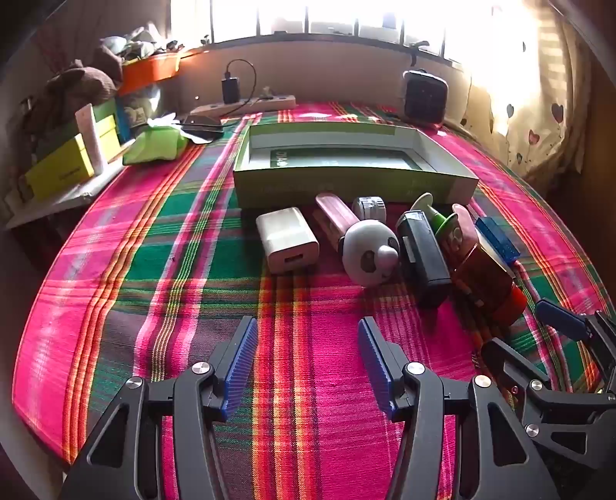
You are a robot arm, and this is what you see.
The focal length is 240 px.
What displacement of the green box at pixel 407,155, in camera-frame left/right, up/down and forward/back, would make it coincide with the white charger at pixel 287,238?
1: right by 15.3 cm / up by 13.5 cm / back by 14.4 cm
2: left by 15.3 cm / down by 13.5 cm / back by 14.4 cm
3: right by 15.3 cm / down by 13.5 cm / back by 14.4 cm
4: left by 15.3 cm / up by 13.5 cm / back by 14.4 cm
2
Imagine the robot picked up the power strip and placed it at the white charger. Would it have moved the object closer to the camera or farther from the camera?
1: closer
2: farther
1
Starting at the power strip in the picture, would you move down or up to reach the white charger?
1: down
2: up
1
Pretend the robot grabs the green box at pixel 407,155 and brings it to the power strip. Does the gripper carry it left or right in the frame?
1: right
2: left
2
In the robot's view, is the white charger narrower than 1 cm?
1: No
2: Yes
1
